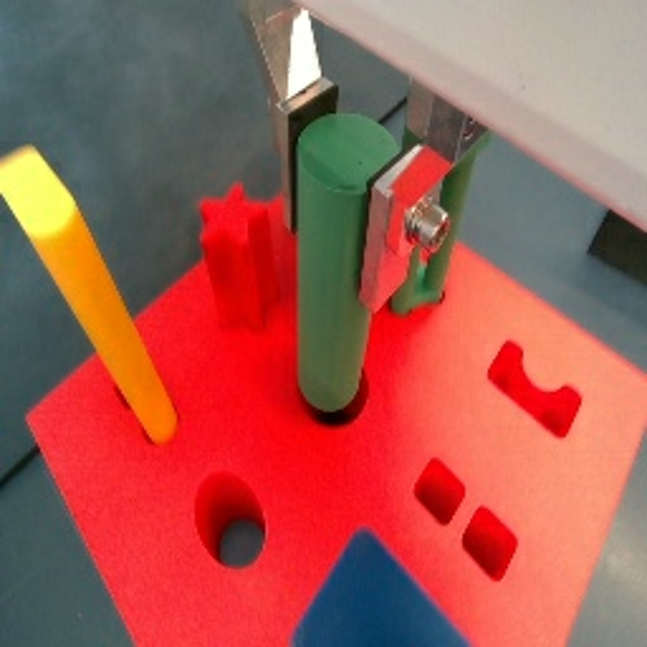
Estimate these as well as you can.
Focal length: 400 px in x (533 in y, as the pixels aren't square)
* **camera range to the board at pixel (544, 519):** 17 cm
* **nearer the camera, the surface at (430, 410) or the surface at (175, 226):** the surface at (430, 410)
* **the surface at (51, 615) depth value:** 20 cm
